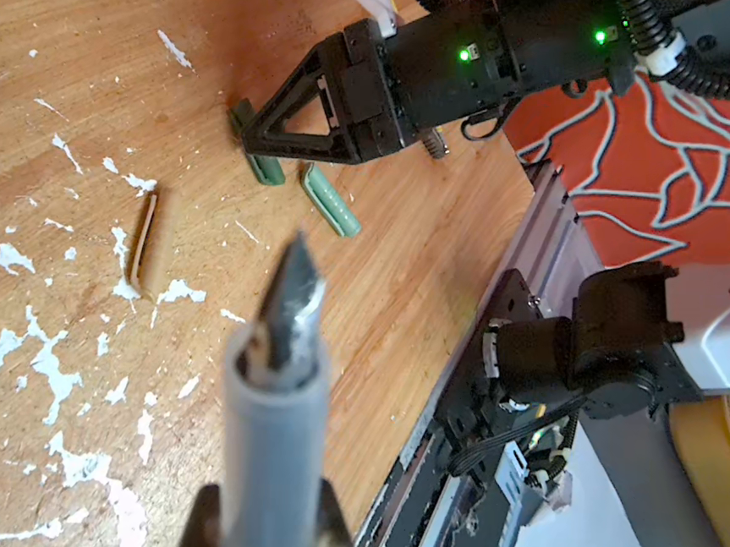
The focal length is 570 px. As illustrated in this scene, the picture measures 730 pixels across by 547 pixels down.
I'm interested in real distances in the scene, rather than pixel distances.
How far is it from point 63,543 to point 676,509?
73.8cm

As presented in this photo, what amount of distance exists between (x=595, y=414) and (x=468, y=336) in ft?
0.338

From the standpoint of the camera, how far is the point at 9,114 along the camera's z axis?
24.3 cm

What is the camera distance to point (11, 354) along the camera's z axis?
0.761 ft

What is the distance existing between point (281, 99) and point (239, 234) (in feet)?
0.267

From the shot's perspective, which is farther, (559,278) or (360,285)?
(559,278)

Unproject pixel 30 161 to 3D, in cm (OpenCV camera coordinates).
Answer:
(-16.3, -5.0, 24.9)

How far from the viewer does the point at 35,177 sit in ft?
0.819

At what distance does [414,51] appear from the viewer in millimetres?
301

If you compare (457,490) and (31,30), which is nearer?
(31,30)

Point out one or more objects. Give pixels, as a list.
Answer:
- green pen (276, 429)

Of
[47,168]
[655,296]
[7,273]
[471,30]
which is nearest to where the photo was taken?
[7,273]

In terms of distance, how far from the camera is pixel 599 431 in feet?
2.215

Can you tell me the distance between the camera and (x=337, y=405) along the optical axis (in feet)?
1.264

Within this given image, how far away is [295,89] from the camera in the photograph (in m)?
0.322

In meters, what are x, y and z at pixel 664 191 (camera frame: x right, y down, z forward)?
(0.332, -0.095, 0.728)

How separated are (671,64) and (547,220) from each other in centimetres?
45.1

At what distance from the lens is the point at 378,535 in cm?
39.6
